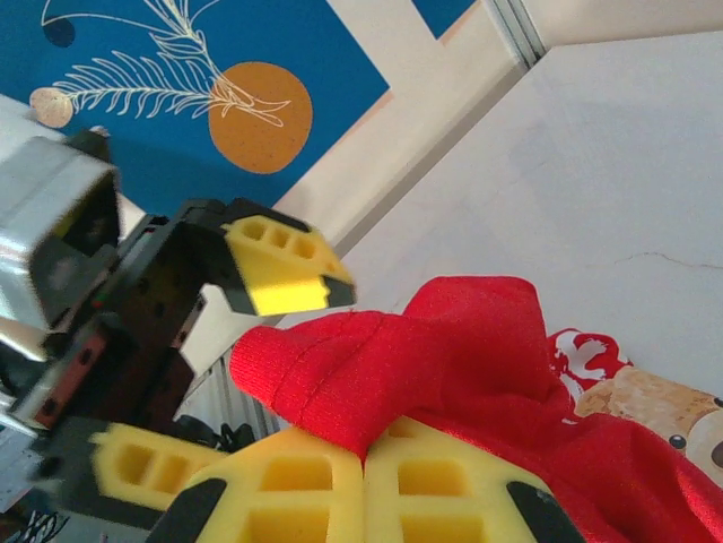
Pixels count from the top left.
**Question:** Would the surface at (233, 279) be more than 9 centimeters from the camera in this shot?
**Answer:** yes

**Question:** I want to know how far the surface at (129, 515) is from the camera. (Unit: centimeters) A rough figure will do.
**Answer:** ~12 centimeters

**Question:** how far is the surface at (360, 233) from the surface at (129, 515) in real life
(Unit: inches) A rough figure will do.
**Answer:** ~26 inches

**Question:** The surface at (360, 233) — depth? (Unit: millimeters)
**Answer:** ~763 millimeters

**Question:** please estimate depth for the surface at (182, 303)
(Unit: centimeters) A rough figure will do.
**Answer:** ~20 centimeters

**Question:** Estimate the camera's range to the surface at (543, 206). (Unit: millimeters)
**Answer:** ~508 millimeters

